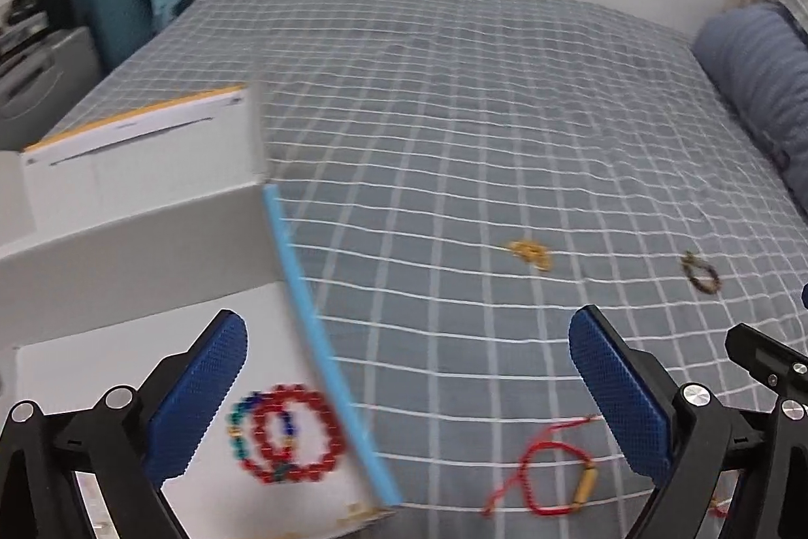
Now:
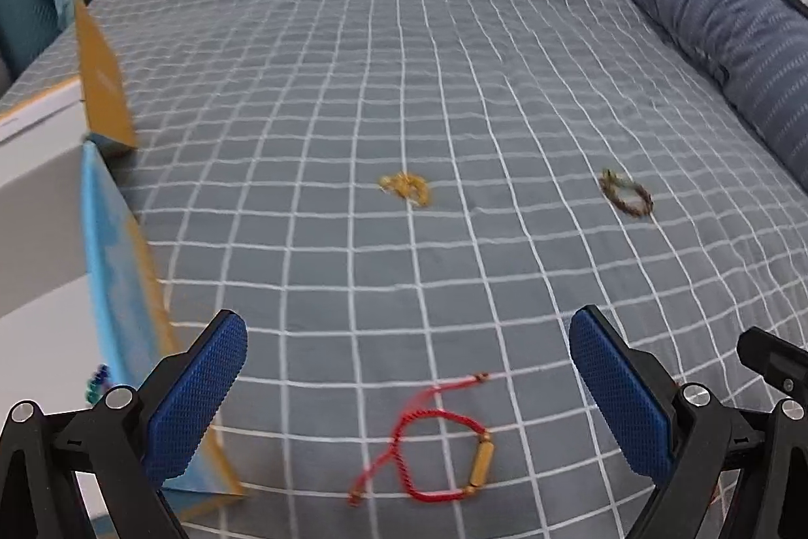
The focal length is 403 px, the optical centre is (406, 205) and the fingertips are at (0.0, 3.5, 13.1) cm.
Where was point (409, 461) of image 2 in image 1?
[533, 483]
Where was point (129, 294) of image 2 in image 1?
[305, 330]
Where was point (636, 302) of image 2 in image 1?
[702, 366]
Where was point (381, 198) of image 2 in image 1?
[509, 260]
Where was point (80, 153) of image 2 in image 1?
[258, 193]
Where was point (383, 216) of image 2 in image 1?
[513, 277]
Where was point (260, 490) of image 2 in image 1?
[407, 506]
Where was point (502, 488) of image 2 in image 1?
[598, 505]
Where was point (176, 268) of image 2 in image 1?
[326, 305]
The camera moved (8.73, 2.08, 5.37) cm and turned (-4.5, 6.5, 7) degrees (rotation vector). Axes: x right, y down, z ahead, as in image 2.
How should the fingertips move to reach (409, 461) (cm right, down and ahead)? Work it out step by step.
Match in image 1: (533, 483)
Lens distortion: too large to triangulate
Estimated depth ~ 20.9 cm
Right of the camera ~ 0.2 cm
Down from the camera ~ 15.6 cm
Offset = (right, down, depth) - fingertips = (0.2, 15.6, 20.9) - (0.0, 3.5, 13.1) = (0.2, 12.1, 7.8) cm
Between the fingers? no
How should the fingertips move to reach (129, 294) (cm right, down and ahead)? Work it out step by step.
Match in image 1: (305, 330)
Lens distortion: too large to triangulate
Estimated depth ~ 18.9 cm
Right of the camera ~ -16.0 cm
Down from the camera ~ 5.2 cm
Offset = (right, down, depth) - fingertips = (-16.0, 5.2, 18.9) - (0.0, 3.5, 13.1) = (-16.0, 1.7, 5.8) cm
Between the fingers? no
